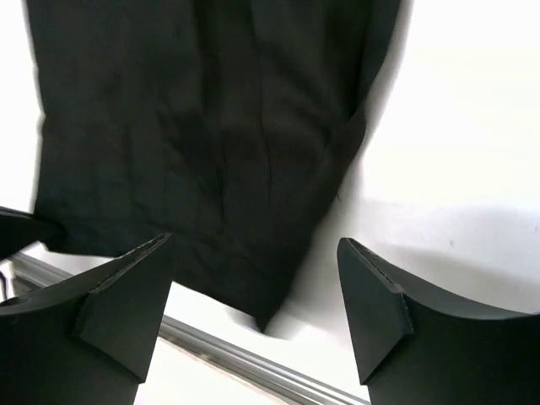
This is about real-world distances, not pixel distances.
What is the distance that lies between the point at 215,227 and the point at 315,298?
0.101 m

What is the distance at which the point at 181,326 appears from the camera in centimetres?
36.4

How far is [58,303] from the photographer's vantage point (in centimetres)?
7.2

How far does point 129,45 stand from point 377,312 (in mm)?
299

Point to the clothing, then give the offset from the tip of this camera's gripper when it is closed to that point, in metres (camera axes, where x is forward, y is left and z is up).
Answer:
(212, 126), offset (0.107, 0.039, 0.079)

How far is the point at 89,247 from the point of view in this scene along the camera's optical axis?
38.3 cm

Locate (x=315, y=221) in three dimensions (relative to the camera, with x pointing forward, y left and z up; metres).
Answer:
(0.236, -0.033, -0.010)

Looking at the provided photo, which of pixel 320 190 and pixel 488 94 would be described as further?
pixel 320 190

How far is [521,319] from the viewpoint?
44 millimetres

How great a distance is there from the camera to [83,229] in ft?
1.234

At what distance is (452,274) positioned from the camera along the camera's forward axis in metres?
0.197

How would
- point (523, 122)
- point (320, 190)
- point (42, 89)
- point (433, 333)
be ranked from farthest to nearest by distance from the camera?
1. point (42, 89)
2. point (320, 190)
3. point (523, 122)
4. point (433, 333)

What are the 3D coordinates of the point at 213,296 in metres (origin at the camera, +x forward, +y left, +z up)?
(0.305, 0.053, -0.082)

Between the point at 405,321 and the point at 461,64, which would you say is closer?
the point at 405,321

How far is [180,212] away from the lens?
0.975ft

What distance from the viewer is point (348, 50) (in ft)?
0.629

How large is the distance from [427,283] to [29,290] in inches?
26.76

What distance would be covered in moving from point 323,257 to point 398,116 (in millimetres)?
110
